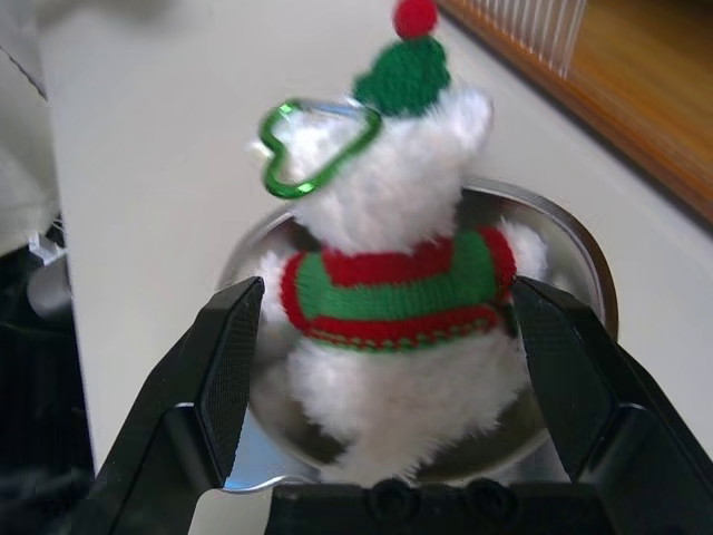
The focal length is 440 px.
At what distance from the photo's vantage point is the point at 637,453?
6.9 centimetres

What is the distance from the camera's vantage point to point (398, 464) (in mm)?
132

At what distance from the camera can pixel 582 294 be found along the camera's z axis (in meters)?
0.138

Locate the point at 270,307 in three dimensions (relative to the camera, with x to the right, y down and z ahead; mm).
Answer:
(-31, 15, 172)

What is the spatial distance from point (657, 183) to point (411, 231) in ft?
0.441

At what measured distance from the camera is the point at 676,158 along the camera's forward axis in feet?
0.616

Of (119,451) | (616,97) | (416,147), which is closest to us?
(119,451)

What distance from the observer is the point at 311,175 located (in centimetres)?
13.3

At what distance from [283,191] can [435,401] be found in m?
0.078

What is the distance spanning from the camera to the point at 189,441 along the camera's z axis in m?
0.070

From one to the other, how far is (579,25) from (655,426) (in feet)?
0.675

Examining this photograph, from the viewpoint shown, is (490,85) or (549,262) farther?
(490,85)

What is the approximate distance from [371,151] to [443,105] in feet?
0.079

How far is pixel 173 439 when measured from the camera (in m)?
0.068

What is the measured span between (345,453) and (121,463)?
0.086 m

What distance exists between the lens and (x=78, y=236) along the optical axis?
257 mm

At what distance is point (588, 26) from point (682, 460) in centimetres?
20.7

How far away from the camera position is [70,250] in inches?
9.94

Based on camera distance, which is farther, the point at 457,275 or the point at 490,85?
the point at 490,85

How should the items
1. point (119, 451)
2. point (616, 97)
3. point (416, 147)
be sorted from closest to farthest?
1. point (119, 451)
2. point (416, 147)
3. point (616, 97)

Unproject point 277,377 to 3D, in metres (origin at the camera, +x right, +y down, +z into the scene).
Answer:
(-0.026, 0.040, 0.162)

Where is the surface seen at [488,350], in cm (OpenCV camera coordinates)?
(4.5, 2.7, 14.3)

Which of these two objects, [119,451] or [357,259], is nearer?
[119,451]
